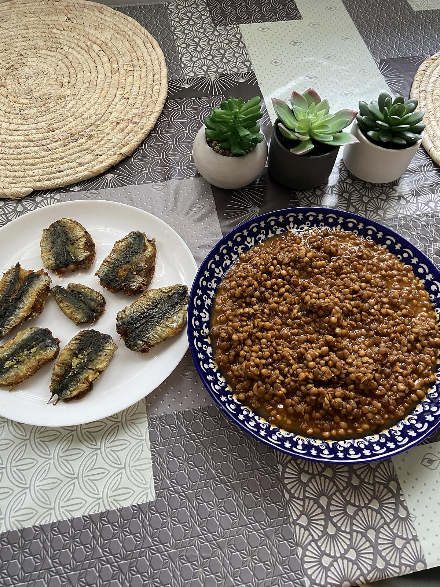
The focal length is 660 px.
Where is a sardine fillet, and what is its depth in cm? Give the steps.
Pixel: (81, 364)
Opposite edges: (55, 402), (104, 334)
Apparent span = sqrt((104 - 55)^2 + (402 - 334)^2) = 84 px
True span: about 7.8 cm
Distance = focal length * true span / apparent span = 660 * 7.8 / 84 = 61.3 cm
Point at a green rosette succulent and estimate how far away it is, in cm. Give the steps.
Pixel: (312, 122)
Opposite edges: (275, 110), (358, 141)
Apparent span = sqrt((358 - 275)^2 + (141 - 110)^2) = 89 px
True span: about 9.2 cm
Distance = focal length * true span / apparent span = 660 * 9.2 / 89 = 68.2 cm
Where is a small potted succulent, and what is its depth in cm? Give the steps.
Pixel: (307, 139)
Opposite edges: (292, 186), (318, 96)
Apparent span = sqrt((318 - 292)^2 + (186 - 96)^2) = 94 px
True span: about 9.9 cm
Distance = focal length * true span / apparent span = 660 * 9.9 / 94 = 69.5 cm
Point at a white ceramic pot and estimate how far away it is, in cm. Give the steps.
Pixel: (376, 159)
Opposite edges: (342, 153), (407, 166)
Apparent span = sqrt((407 - 342)^2 + (166 - 153)^2) = 66 px
True span: about 7.4 cm
Distance = focal length * true span / apparent span = 660 * 7.4 / 66 = 74.0 cm
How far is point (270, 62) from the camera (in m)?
0.85
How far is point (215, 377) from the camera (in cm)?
60.0
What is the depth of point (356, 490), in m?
0.59
